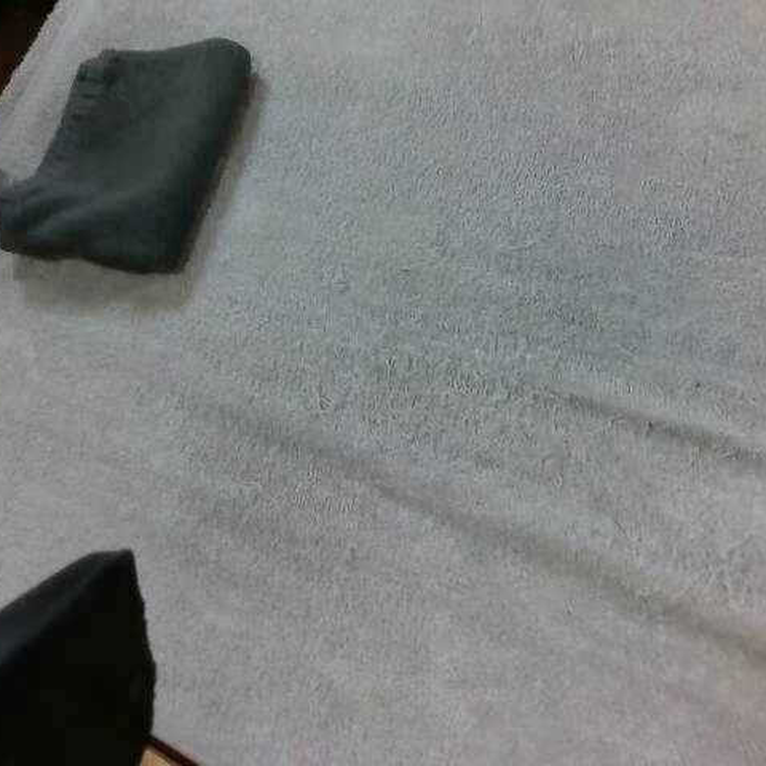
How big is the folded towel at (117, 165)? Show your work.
True span ≈ 14.7 cm
Endpoints: (80, 259), (163, 50)
Apparent span = √((163 - 80)² + (259 - 50)²) = 225 px
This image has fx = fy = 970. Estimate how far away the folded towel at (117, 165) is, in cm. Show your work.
Depth = focal length × true span / apparent span = 970 × 14.7 / 225 = 63.4 cm
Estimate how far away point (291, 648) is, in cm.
45.9
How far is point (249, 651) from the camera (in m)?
0.47
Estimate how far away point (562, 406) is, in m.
0.45
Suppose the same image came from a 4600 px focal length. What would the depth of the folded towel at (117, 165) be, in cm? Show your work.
Depth = focal length × true span / apparent span = 4600 × 14.7 / 225 = 300.5 cm
